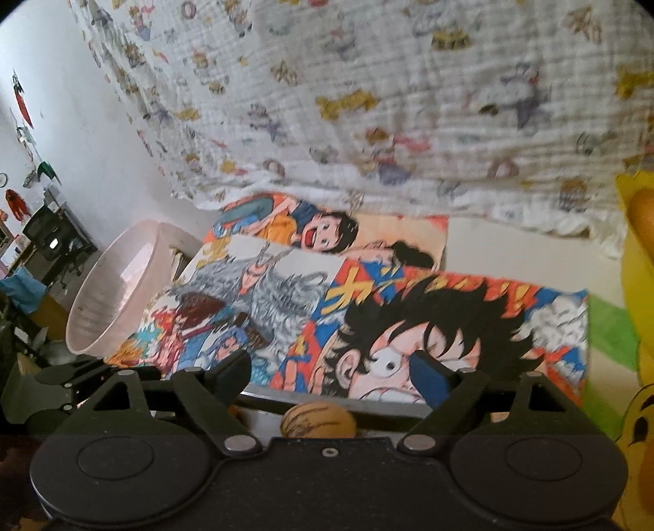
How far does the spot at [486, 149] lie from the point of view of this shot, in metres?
0.259 metres

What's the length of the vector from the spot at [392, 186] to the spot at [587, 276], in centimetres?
24.7 centimetres

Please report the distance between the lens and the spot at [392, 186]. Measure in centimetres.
35.1 centimetres

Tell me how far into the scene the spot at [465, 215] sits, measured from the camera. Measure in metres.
0.330 metres

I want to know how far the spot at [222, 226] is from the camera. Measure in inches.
19.3 inches

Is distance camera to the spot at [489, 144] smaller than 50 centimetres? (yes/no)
yes

